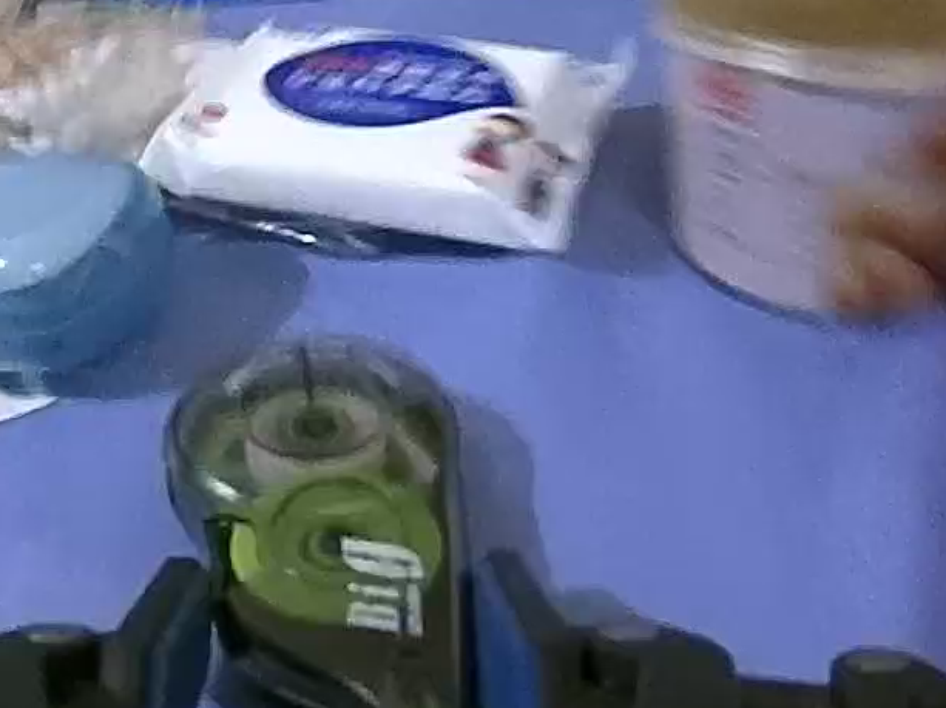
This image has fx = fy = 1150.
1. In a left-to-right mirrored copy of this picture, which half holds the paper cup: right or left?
left
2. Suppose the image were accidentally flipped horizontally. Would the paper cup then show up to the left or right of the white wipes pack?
left
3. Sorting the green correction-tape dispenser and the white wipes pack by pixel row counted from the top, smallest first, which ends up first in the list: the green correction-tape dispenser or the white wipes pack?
the white wipes pack
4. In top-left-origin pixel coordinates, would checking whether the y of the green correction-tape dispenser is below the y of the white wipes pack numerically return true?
no
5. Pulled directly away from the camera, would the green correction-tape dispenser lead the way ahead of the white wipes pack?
no
